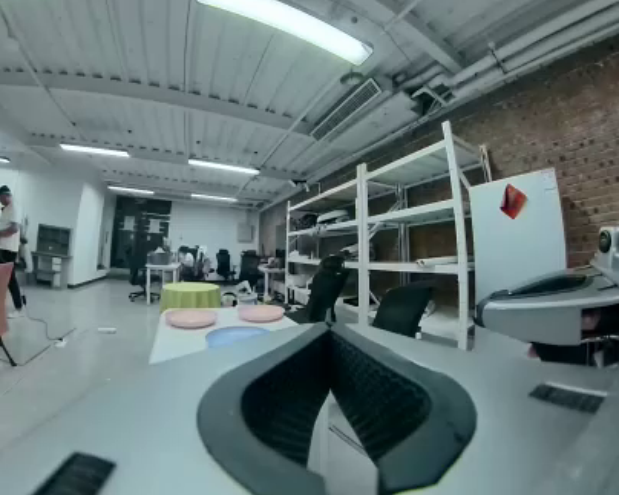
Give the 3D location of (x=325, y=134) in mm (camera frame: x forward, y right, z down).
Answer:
(2695, 190, -1434)

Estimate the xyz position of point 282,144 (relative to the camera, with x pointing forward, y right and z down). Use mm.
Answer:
(3652, -478, -1720)

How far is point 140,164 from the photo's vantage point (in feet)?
14.51

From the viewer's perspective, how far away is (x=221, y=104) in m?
2.37

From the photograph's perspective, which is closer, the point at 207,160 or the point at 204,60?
the point at 204,60

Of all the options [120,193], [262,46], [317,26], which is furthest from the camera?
[120,193]

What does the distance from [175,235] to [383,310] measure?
6146 mm

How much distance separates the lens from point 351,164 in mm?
3444

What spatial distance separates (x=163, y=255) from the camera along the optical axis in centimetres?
428.6

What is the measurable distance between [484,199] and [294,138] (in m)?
3.01

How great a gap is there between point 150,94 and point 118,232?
16.175 ft

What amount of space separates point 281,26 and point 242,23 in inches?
24.79

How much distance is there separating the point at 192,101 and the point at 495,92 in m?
3.19

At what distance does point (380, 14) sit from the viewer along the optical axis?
1.03 metres

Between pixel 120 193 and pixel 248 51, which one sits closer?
pixel 248 51

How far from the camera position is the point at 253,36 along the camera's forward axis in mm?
1465

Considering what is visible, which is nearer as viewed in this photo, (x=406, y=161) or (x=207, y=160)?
(x=406, y=161)

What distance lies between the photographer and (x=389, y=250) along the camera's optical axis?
2662mm

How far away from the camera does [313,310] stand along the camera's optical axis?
6.933ft

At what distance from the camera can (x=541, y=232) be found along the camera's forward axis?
0.87 meters

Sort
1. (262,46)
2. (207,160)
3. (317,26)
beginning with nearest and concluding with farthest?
1. (317,26)
2. (262,46)
3. (207,160)

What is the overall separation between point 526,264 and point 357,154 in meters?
2.57

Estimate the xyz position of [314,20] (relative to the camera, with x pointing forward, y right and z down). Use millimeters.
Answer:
(995, 3, -1355)
